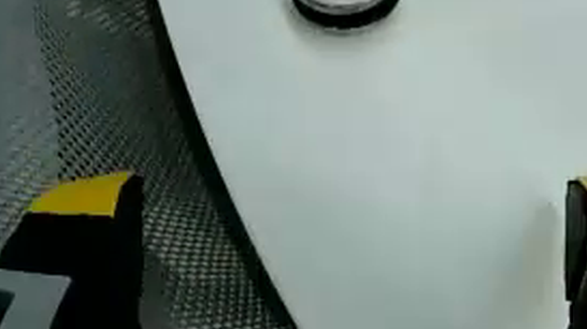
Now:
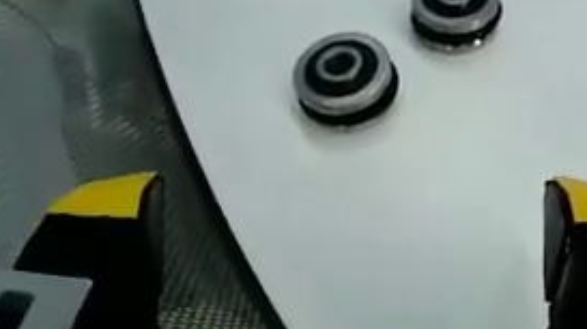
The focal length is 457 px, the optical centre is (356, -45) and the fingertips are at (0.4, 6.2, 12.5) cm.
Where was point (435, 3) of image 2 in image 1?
out of view
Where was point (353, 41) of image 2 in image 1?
out of view
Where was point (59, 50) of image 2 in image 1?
out of view
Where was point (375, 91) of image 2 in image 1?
out of view
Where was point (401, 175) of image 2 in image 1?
[398, 90]
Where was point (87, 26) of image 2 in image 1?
out of view
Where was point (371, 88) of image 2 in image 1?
out of view
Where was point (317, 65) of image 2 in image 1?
out of view
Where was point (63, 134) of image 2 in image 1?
[35, 19]
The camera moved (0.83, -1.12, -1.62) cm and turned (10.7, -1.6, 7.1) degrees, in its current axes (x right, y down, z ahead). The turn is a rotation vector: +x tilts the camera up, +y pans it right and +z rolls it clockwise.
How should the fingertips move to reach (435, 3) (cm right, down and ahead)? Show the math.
Same point in image 1: out of view, so can't triangulate
Depth: about 20.6 cm
Right of the camera = (x - centre x) * depth / focal length = (435 - 356) * 20.6 / 457 = 3.6 cm
Down from the camera = (y - centre y) * depth / focal length = (3 - (-45)) * 20.6 / 457 = 2.2 cm
From the fingertips = (right, down, depth) - fingertips = (3.6, 2.2, 20.6) - (0.4, 6.2, 12.5) = (3.2, -4.0, 8.1) cm
Between the fingers? no
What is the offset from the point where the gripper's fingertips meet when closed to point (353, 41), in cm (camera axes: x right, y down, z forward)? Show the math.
Same point in image 1: out of view, so can't triangulate
Depth: about 19.5 cm
Right of the camera = (x - centre x) * depth / focal length = (353 - 356) * 19.5 / 457 = -0.1 cm
Down from the camera = (y - centre y) * depth / focal length = (41 - (-45)) * 19.5 / 457 = 3.7 cm
From the fingertips = (right, down, depth) - fingertips = (-0.1, 3.7, 19.5) - (0.4, 6.2, 12.5) = (-0.5, -2.5, 7.0) cm
Between the fingers? no
